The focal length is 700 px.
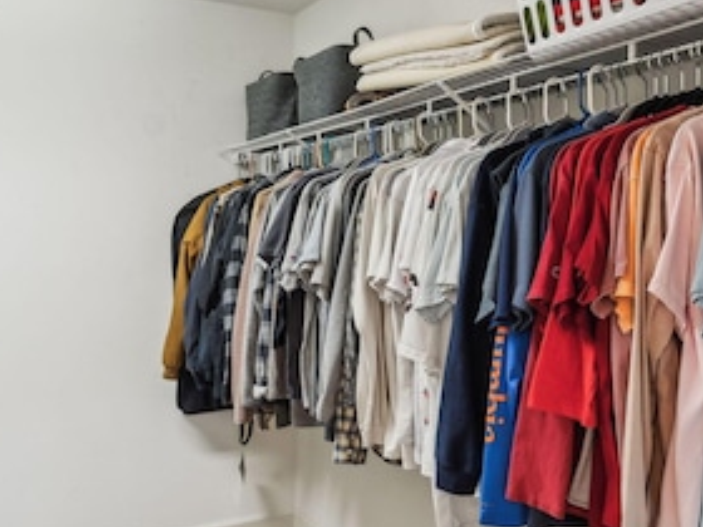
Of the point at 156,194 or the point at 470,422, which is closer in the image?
the point at 470,422

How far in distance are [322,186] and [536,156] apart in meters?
0.79

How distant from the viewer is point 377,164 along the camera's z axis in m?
1.93

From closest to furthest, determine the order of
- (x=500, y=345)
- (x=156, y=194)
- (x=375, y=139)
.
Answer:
1. (x=500, y=345)
2. (x=375, y=139)
3. (x=156, y=194)

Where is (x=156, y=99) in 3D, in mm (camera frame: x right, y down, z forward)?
(-816, -686, 2836)

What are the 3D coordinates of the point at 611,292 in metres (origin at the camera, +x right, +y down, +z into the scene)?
(0.40, 0.04, 1.16)

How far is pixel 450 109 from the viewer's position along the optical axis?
6.74 feet

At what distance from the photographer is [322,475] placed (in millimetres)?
2985

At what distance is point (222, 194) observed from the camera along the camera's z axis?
2.66m

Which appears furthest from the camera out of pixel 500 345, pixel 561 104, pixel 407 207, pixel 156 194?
pixel 156 194

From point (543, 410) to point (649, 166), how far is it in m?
0.43

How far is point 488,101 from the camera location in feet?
6.37

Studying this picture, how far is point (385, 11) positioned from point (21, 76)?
54.7 inches

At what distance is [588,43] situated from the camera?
145cm

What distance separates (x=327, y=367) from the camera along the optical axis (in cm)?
181

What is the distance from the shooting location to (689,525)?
3.49ft

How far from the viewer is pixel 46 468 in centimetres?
264

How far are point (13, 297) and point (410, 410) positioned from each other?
66.8 inches

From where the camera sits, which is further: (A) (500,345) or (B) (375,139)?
(B) (375,139)

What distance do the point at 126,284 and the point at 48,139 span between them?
65 centimetres

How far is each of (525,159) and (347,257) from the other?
0.58m

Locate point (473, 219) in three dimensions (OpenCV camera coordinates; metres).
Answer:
(0.23, -0.09, 1.41)

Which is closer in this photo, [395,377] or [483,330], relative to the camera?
[483,330]
